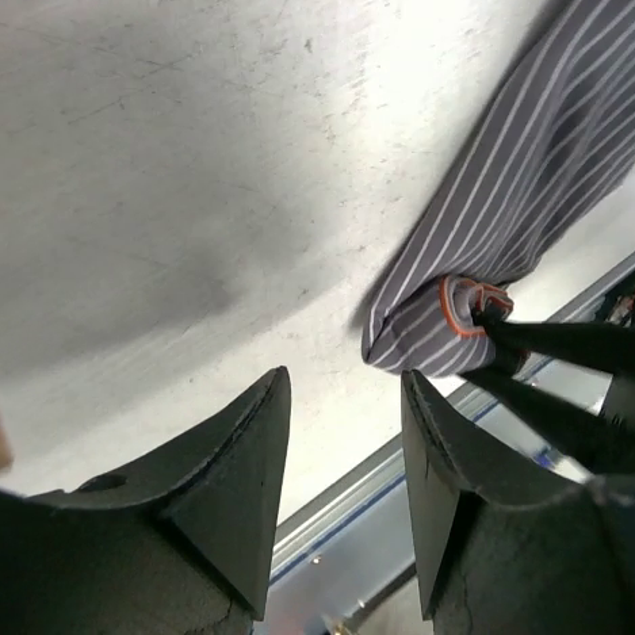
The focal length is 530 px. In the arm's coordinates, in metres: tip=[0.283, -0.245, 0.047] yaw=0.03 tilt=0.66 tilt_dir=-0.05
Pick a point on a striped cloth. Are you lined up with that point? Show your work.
Striped cloth: at (567, 123)
Where the gripper would land if lowered straight down: (278, 293)
Gap right in the image: about 0.112 m
Gap up in the image: about 0.023 m
Image right, in the arm's axes = (cos(yaw), sin(yaw)) = (cos(0.03), sin(0.03)) = (1.000, 0.030)
Image up, in the arm's axes = (-sin(yaw), cos(yaw)) = (-0.030, 1.000)
Move = gap right * image right + gap up * image up = 0.112 * (1.000, 0.030) + 0.023 * (-0.030, 1.000) = (0.111, 0.026) m
New position = tip + move = (0.283, -0.245) + (0.111, 0.026) = (0.394, -0.219) m
Length of the move = sqrt(0.111^2 + 0.026^2) = 0.114 m
Lined up (within 0.02 m)? 0.114 >= 0.02, so no
